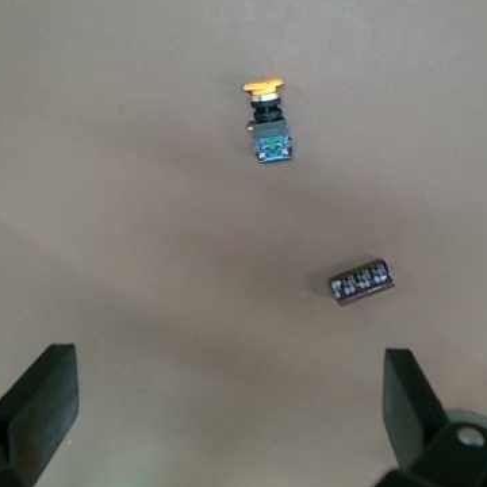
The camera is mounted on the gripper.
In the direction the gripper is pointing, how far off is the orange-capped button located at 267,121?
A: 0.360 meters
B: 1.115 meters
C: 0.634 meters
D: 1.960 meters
A

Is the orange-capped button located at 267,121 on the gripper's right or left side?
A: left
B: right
B

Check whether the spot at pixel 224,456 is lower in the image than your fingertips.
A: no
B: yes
B

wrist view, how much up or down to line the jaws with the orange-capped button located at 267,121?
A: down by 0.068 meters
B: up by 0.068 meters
B

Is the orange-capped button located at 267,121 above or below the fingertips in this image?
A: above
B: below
A

